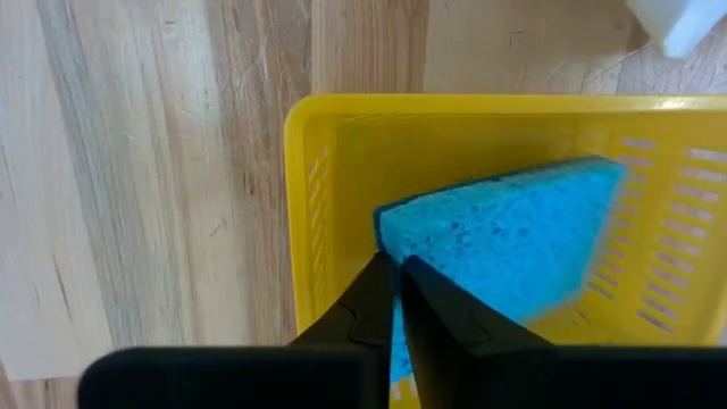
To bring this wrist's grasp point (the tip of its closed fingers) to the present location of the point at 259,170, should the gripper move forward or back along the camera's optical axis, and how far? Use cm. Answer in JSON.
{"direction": "forward", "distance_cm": 3.8}

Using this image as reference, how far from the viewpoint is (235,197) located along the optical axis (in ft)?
0.491

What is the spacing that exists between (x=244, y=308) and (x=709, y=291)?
18.2 centimetres

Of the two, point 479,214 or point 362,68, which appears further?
point 362,68

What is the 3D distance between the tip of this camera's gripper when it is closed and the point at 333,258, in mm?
59

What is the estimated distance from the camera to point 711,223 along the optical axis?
0.127 meters

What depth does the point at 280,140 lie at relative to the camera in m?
0.145

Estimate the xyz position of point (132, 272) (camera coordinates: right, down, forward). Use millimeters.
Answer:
(-98, 27, 153)

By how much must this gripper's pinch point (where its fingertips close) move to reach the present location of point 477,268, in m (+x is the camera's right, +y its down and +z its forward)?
(0.027, 0.001, 0.011)

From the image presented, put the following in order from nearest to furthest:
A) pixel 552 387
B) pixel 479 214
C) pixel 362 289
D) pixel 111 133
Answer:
1. pixel 552 387
2. pixel 362 289
3. pixel 479 214
4. pixel 111 133

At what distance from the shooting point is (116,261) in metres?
0.151

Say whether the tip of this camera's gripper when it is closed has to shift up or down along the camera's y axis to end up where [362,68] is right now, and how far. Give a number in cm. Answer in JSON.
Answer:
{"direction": "up", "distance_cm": 7.3}

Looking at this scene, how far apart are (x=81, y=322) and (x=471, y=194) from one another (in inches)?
6.70

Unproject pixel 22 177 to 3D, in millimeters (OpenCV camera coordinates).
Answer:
(-127, -11, 135)

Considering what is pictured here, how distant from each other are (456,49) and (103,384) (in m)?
0.148

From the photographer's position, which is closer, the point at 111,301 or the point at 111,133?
the point at 111,133

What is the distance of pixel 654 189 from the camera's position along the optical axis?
0.468ft

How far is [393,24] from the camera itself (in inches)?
5.41

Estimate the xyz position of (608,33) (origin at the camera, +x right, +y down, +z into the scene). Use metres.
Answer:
(0.101, -0.073, 0.152)

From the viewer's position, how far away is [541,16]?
0.145 m

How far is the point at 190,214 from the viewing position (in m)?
0.149

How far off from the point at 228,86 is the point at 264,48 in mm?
19

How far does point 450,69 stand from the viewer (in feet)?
0.480

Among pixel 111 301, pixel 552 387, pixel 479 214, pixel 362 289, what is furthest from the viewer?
pixel 111 301

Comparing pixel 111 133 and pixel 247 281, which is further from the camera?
pixel 247 281

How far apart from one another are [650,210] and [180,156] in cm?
18.6

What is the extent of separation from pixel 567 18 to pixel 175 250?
0.187 metres
